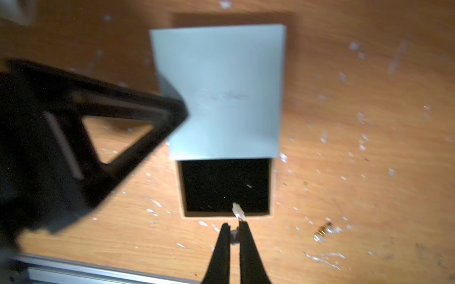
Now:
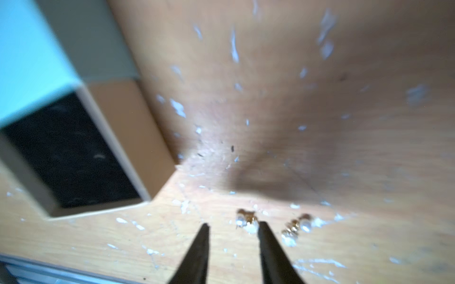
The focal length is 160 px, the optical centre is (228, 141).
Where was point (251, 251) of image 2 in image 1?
[293, 248]
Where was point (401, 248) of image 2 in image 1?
[374, 245]
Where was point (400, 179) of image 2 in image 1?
[379, 208]
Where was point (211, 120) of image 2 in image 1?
[298, 166]
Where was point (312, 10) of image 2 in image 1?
[359, 131]
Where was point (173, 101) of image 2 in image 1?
[280, 153]
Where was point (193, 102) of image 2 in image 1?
[292, 156]
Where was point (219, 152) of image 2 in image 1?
[296, 184]
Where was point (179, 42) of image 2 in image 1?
[297, 127]
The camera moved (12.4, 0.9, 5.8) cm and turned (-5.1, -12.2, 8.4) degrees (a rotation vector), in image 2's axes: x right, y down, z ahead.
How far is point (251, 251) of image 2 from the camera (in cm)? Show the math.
In image 1: (293, 248)
Lens distortion: small, but non-square pixels can throw off triangulation
Estimated depth ≈ 13.3 cm
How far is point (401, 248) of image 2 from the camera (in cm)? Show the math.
In image 1: (374, 245)
Lens distortion: small, but non-square pixels can throw off triangulation
Estimated depth ≈ 10.6 cm
